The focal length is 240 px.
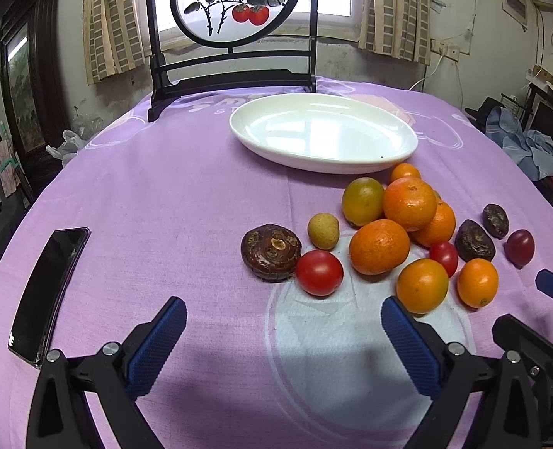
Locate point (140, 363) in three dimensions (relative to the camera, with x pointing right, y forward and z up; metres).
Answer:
(-0.047, 0.061, -0.047)

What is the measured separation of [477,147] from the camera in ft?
1.067

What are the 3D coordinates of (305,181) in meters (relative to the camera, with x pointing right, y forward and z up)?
(0.030, 0.245, 0.045)

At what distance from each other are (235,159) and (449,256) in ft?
0.814

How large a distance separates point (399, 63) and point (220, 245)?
4.031ft

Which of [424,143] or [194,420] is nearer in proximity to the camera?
[194,420]

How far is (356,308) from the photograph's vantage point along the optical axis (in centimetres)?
14.8

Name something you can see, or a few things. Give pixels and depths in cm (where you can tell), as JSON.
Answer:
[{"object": "brown fruit", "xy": [271, 251], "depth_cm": 16.0}, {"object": "plate", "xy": [364, 164], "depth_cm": 21.1}, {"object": "tomato", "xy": [320, 272], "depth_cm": 14.5}, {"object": "phone", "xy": [49, 288]}]

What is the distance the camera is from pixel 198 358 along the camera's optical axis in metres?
0.126

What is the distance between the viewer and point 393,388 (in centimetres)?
10.6

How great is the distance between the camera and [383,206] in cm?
16.9

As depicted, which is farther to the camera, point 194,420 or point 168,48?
point 168,48

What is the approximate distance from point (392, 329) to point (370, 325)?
0.048 metres

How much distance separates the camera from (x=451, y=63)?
773mm

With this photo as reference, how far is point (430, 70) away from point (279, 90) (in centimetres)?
98.6

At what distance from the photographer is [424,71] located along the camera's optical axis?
2.771 feet

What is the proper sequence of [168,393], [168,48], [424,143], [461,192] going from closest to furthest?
[168,393] → [461,192] → [424,143] → [168,48]

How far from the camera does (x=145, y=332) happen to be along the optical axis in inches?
2.96
